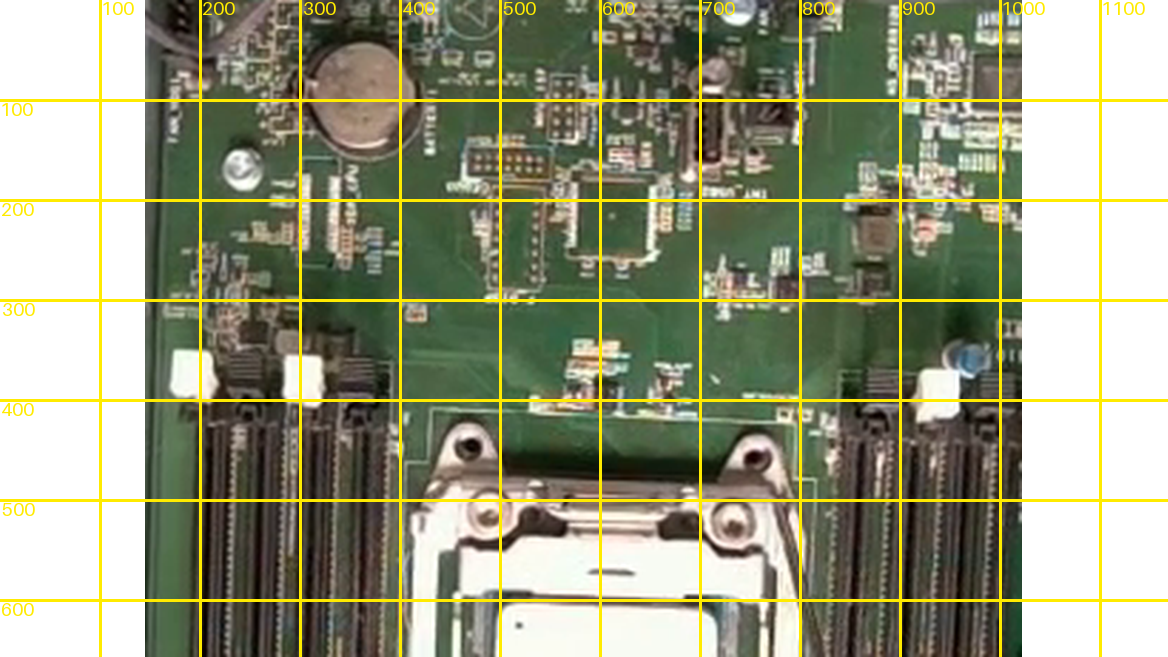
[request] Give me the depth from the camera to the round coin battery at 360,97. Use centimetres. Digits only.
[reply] 21.2
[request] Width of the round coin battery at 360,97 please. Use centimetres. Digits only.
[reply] 2.0
